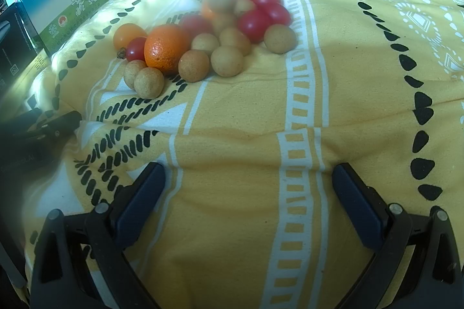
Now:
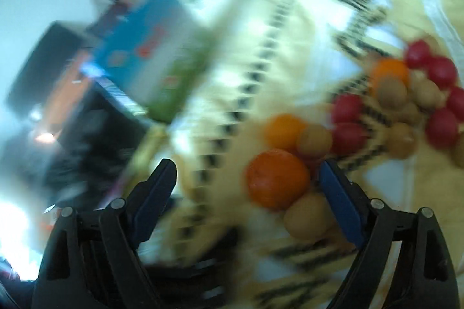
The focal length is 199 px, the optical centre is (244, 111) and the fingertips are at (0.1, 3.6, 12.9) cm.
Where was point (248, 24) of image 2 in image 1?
out of view
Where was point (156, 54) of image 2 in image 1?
out of view
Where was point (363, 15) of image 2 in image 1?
out of view
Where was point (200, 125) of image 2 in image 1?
[72, 45]
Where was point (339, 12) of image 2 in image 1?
out of view
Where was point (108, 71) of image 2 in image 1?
out of view
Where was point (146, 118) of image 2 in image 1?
[38, 48]
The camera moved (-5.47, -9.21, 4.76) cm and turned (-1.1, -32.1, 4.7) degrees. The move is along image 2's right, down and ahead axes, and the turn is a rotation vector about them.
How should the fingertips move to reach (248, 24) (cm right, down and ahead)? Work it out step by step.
Same point in image 1: out of view, so can't triangulate
Depth ≈ 28.9 cm
Right of the camera ≈ 0.6 cm
Down from the camera ≈ -13.6 cm
Offset = (right, down, depth) - fingertips = (0.6, -13.6, 28.9) - (0.1, 3.6, 12.9) = (0.5, -17.2, 16.0) cm
Would closing now pinch that exact spot? no
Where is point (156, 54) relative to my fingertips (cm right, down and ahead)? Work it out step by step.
Same point in image 1: out of view, so can't triangulate
Depth ≈ 25.7 cm
Right of the camera ≈ -12.7 cm
Down from the camera ≈ -8.2 cm
Offset = (right, down, depth) - fingertips = (-12.7, -8.2, 25.7) - (0.1, 3.6, 12.9) = (-12.8, -11.8, 12.8) cm
Would closing now pinch that exact spot? no
